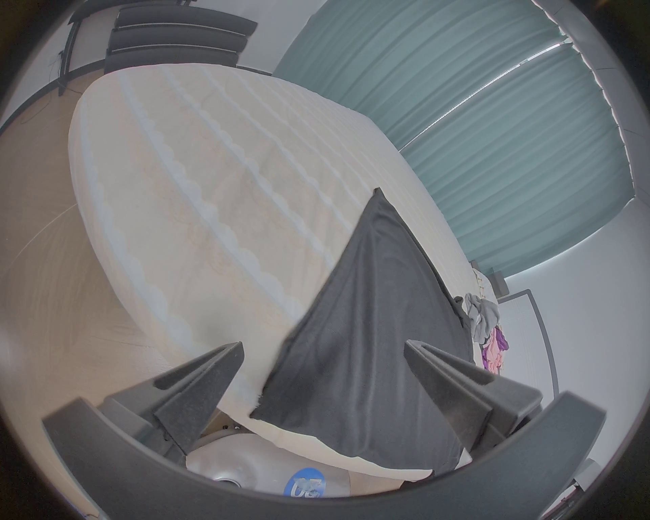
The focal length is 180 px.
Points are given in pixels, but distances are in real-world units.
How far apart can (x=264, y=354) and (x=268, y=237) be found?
105 mm

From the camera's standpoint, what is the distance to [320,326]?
15.7 cm

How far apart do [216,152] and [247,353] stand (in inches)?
8.01

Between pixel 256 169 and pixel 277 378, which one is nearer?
pixel 277 378

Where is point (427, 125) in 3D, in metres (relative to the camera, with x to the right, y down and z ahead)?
(0.843, -1.101, 1.095)

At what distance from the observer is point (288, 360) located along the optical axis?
5.06 inches

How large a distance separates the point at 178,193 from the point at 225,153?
79mm

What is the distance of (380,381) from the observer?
17.4 cm

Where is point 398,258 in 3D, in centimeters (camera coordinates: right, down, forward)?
(13.6, -0.2, 30.8)

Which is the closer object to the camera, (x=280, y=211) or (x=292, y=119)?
(x=280, y=211)

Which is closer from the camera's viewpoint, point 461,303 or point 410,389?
point 410,389

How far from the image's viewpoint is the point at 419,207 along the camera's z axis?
64.8 cm

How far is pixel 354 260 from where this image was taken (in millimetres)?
229

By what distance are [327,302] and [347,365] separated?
0.219 feet

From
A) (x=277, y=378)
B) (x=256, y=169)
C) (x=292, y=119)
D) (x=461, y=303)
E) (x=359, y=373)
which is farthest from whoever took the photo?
(x=461, y=303)

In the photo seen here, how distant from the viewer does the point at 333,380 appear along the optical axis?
0.143 metres

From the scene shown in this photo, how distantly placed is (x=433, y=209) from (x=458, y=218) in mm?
769

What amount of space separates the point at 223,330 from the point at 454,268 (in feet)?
2.740

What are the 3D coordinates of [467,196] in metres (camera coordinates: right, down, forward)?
(1.257, -0.552, 1.232)

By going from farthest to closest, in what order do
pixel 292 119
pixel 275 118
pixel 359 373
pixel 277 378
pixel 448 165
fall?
pixel 448 165 → pixel 292 119 → pixel 275 118 → pixel 359 373 → pixel 277 378

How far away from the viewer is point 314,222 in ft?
0.702

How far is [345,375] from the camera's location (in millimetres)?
152

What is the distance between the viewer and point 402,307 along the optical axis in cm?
25.7
